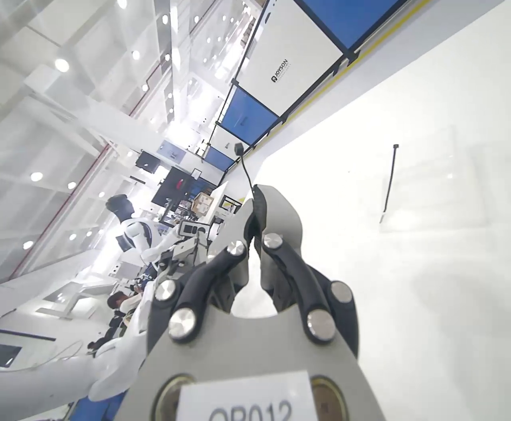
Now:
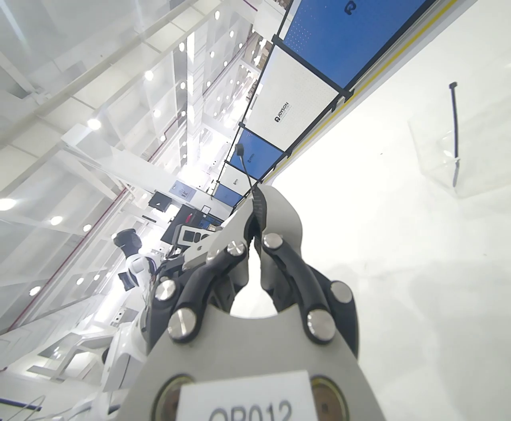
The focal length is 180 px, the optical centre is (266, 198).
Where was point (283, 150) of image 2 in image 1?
[278, 115]
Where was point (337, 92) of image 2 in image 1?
[341, 53]
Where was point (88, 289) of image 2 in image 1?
[82, 244]
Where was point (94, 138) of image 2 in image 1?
[65, 85]
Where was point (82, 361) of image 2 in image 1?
[86, 305]
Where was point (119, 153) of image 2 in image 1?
[97, 105]
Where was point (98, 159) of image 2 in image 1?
[73, 110]
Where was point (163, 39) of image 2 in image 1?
out of view
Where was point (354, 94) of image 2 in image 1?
[359, 57]
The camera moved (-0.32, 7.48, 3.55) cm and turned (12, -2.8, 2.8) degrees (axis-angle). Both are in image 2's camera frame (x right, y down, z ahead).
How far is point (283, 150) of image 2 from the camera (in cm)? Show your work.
Same point in image 1: (278, 115)
Lens distortion: small
Without the rotation = (278, 115) rotated by (-12, 2.8, -2.8) degrees = (283, 156)
Shift in y = 156 - 150 = 6 px, too small to triangulate
Estimated depth ≈ 266.9 cm
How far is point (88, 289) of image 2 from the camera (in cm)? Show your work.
Same point in image 1: (82, 244)
Lens distortion: small
Without the rotation = (82, 244) rotated by (-12, 2.8, -2.8) degrees = (88, 293)
Shift in y = 293 - 289 = 4 px, too small to triangulate
Estimated depth ≈ 473.8 cm
